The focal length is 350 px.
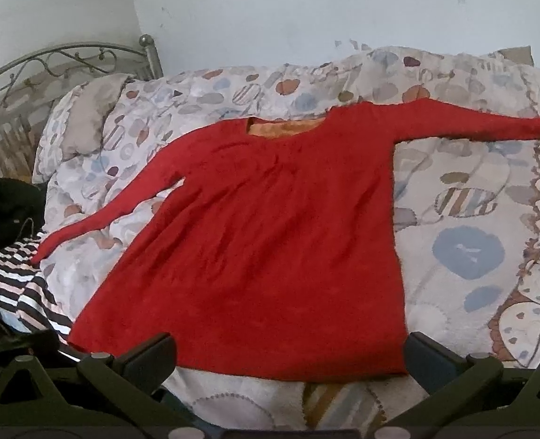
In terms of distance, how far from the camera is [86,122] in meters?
0.930

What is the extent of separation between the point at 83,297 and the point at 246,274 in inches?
10.62

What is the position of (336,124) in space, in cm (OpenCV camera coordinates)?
(11.7, -17.1, 60.5)

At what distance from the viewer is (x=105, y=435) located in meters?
0.049

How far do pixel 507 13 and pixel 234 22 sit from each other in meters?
1.340

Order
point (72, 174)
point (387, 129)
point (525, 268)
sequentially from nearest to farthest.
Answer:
1. point (525, 268)
2. point (387, 129)
3. point (72, 174)

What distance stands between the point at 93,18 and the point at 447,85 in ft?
5.948

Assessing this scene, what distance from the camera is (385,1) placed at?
130.1 cm

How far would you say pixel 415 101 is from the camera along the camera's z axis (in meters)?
0.596

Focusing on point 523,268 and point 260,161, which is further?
point 260,161

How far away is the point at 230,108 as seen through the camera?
2.714 ft

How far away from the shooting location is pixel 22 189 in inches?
36.58

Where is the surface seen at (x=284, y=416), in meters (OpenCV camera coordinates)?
(0.009, 0.134, 0.214)

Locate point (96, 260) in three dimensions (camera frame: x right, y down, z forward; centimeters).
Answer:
(-27.5, 6.0, 50.7)

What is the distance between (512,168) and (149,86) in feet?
3.454

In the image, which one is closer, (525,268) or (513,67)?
(525,268)

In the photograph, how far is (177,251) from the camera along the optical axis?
1.372 feet

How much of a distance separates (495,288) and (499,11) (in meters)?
1.530

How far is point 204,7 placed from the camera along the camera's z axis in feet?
5.423

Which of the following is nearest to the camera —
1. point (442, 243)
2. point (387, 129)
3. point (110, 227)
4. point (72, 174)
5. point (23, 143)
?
point (442, 243)

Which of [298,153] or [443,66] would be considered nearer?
[298,153]

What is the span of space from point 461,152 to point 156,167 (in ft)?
1.855

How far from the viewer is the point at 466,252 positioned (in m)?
0.278
